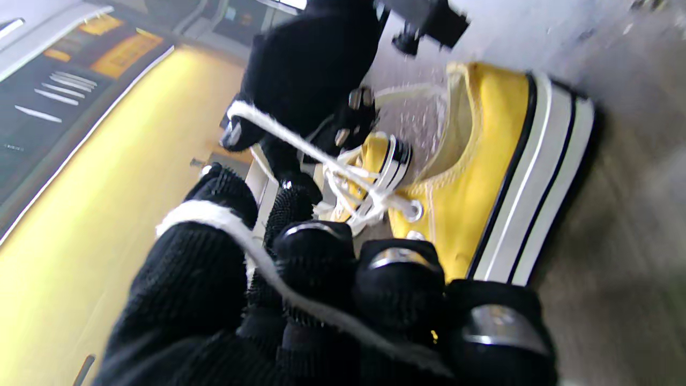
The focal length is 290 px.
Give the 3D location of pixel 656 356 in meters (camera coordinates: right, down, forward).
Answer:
(0.107, 0.049, 0.094)

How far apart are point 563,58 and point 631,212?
0.108 meters

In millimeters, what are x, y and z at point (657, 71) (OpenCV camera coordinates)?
(136, -57, 120)

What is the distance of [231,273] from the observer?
8.6 cm

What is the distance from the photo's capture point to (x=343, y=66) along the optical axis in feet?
0.669

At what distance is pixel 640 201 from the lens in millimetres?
113

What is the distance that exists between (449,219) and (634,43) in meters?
0.115

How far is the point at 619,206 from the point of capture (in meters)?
0.120

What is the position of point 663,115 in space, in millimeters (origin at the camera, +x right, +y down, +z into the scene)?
(131, -37, 113)

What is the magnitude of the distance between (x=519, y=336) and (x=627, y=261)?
3.10 inches

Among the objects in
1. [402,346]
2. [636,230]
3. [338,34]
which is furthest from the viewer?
[338,34]

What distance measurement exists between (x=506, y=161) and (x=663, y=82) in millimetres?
67

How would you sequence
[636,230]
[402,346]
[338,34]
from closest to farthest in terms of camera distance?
[402,346] < [636,230] < [338,34]

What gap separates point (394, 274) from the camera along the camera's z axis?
82mm

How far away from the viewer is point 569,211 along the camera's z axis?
0.139 metres

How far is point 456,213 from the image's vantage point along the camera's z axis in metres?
0.143

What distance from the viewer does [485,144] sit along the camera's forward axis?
13.3cm

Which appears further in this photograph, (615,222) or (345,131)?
(345,131)

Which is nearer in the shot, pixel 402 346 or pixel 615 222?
pixel 402 346

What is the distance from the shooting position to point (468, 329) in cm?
7.7

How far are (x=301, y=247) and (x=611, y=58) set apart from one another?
0.579ft

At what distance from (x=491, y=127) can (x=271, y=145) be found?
132 millimetres

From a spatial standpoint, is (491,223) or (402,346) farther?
(491,223)
